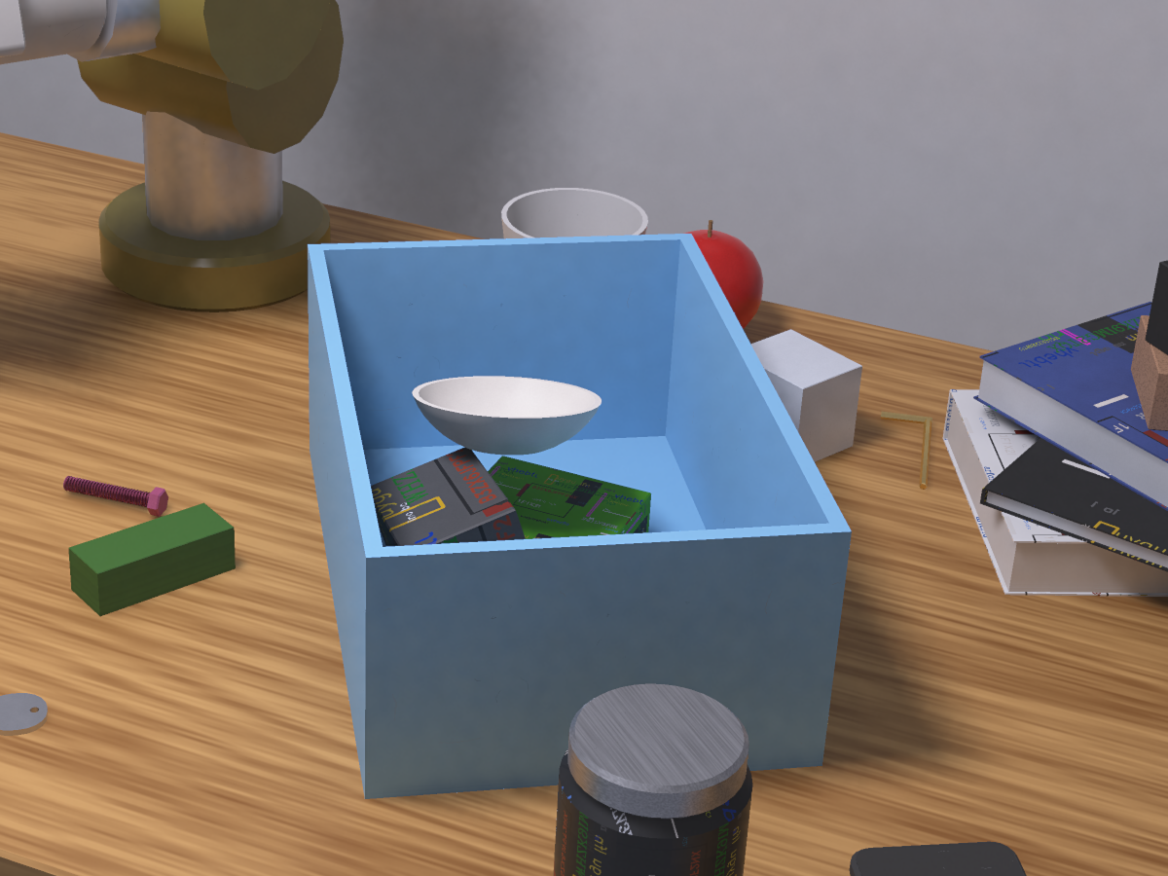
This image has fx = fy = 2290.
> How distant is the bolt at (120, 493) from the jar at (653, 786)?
Estimated: 43.9 cm.
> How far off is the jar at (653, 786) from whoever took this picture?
Approximately 81.6 cm.
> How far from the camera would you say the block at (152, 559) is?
Estimated at 108.0 cm.
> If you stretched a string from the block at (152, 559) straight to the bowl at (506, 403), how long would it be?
The distance is about 18.8 cm.
